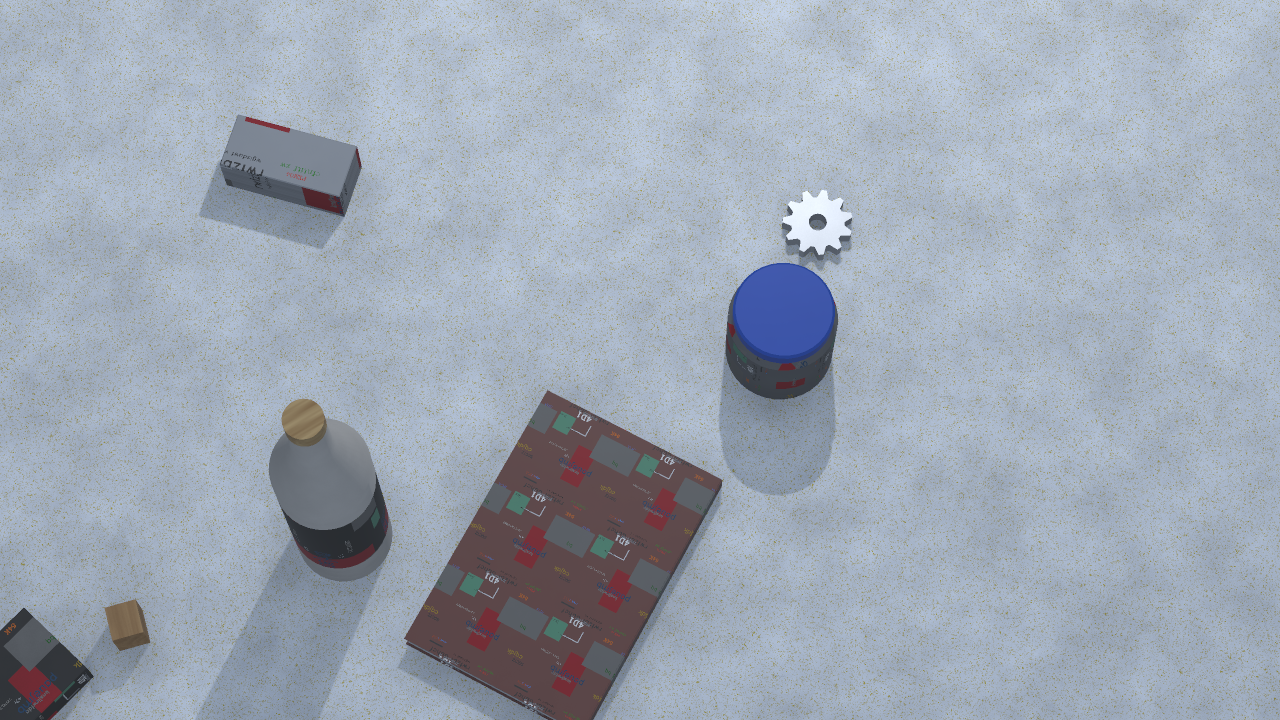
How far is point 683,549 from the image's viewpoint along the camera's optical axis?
2297 mm

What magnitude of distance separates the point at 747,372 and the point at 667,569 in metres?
0.170

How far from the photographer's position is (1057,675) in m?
2.281

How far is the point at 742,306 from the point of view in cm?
227.8

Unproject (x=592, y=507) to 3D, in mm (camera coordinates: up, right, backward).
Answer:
(-117, -38, -2307)

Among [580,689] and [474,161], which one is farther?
[474,161]

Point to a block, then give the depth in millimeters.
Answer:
[127, 625], 2260 millimeters

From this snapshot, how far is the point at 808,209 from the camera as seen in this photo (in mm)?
2396

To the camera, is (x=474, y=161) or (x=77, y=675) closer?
(x=77, y=675)

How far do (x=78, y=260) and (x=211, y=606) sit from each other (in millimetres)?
318

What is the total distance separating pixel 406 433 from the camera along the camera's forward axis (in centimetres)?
234.7

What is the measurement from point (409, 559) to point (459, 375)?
15.9cm

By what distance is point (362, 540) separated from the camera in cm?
222.3

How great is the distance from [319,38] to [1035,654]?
789 mm

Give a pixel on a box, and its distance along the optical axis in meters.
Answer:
[291,165], 2.375 meters

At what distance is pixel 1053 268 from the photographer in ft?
7.851

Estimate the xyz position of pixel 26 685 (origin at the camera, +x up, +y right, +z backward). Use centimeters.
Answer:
(-25.2, -47.4, -224.8)

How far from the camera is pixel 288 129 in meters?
2.386
